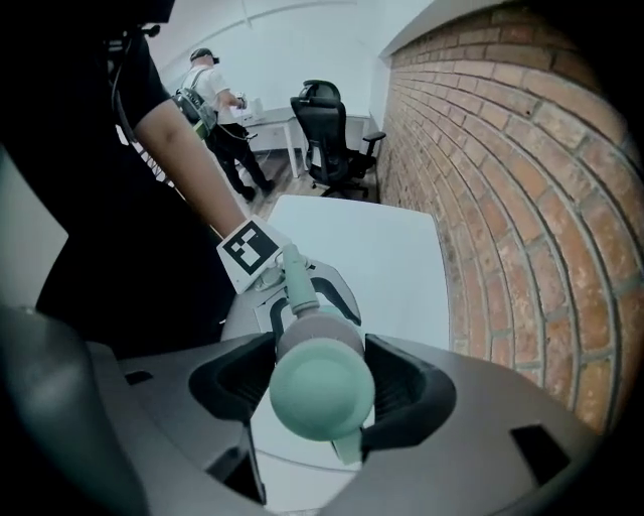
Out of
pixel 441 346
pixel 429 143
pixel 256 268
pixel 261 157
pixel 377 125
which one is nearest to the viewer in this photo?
pixel 256 268

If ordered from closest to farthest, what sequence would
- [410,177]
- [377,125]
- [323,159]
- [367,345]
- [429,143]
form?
1. [367,345]
2. [429,143]
3. [410,177]
4. [323,159]
5. [377,125]

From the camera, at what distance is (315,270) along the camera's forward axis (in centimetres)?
21.5

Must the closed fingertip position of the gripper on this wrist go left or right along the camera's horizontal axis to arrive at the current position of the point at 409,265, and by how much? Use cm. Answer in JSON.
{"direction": "right", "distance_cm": 27.2}

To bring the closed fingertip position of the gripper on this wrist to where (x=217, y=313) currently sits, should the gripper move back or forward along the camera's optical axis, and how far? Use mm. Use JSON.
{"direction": "forward", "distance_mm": 209}

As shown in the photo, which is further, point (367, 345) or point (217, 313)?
point (217, 313)

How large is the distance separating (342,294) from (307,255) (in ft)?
0.847

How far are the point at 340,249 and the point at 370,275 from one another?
4.58 inches

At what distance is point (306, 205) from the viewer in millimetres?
543

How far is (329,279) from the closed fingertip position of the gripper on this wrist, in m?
0.110

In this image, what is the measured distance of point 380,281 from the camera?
39.1cm

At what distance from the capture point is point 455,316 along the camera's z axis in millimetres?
306

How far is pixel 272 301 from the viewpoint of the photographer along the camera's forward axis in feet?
0.634

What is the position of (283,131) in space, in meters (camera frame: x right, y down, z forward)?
(-0.546, -2.023, 1.904)

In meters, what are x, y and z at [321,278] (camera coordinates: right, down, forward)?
(0.004, 0.024, 0.212)

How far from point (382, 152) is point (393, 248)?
5.464ft

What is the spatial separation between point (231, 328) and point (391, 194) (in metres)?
1.277

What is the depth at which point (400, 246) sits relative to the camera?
43.6 centimetres

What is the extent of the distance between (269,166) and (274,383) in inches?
104.10

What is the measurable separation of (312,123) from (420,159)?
2.557 ft

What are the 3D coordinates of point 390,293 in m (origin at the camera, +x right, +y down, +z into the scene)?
(0.191, 0.084, 0.375)

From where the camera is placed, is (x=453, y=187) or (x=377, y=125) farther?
(x=377, y=125)

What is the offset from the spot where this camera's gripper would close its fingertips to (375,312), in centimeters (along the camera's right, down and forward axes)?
(15.0, 7.4, 24.9)

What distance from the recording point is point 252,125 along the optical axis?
1.281 m

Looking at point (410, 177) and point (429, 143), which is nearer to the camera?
point (429, 143)

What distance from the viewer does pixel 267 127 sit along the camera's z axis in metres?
1.282

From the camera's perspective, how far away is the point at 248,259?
17.5 cm
